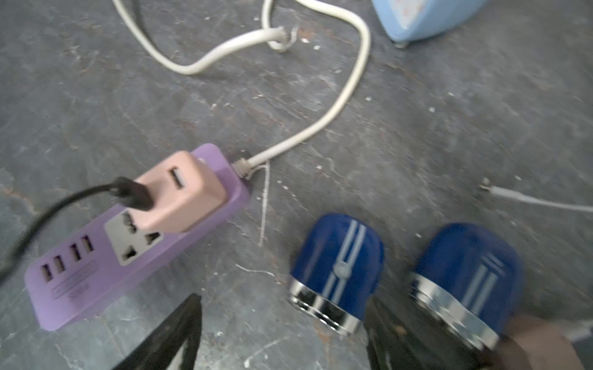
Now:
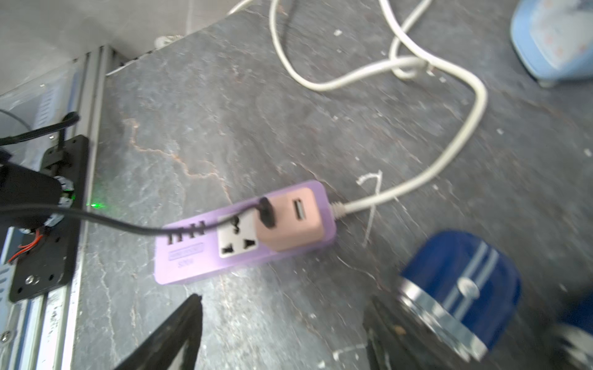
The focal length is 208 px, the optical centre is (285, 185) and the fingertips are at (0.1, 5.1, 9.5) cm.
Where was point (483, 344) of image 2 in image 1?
[356, 319]
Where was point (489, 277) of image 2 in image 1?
[358, 252]
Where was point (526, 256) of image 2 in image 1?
[393, 215]
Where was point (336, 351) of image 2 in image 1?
[246, 359]
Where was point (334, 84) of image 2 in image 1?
[206, 61]
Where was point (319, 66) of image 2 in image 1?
[186, 40]
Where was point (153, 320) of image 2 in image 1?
out of view
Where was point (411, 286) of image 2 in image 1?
[297, 283]
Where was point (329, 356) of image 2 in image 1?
[240, 366]
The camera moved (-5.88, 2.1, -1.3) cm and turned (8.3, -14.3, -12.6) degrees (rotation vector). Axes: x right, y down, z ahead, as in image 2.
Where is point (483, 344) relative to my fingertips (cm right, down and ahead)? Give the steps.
Match in image 1: (356, 319)
Lens distortion: small
With the camera's turn undone = (356, 319) rotated by (-8.3, 14.3, 12.6) degrees = (390, 409)
Disparity in x = 390 - 483 = -93 px
Pixels from centre = 390 - 285 = 105 px
Depth = (focal length × move right - pixels from centre × move ahead) / disparity = (208 × (-5.88) - 105 × (-1.3)) / (-93) = (-1223.04 - (-136.5)) / (-93) = -1086.54 / (-93) = 11.7 cm
Right of the camera ≈ 11.2 cm
Down from the camera ≈ 8.4 cm
Offset = (right, down, depth) - fingertips = (11.2, 8.4, 11.7) - (0.1, 5.1, 9.5) = (11.1, 3.3, 2.2) cm
Between the fingers? no
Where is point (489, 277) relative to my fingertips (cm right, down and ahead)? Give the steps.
Match in image 1: (358, 252)
Lens distortion: small
With the camera's turn undone = (358, 252) rotated by (-8.3, 14.3, 12.6) degrees = (406, 322)
Disparity in x = 406 - 489 = -83 px
Pixels from centre = 406 - 285 = 121 px
Depth = (focal length × move right - pixels from centre × move ahead) / disparity = (208 × (-5.88) - 121 × (-1.3)) / (-83) = (-1223.04 - (-157.3)) / (-83) = -1065.74 / (-83) = 12.8 cm
Right of the camera ≈ 12.6 cm
Down from the camera ≈ 5.3 cm
Offset = (right, down, depth) - fingertips = (12.6, 5.3, 12.8) - (0.1, 5.1, 9.5) = (12.5, 0.2, 3.3) cm
Between the fingers? no
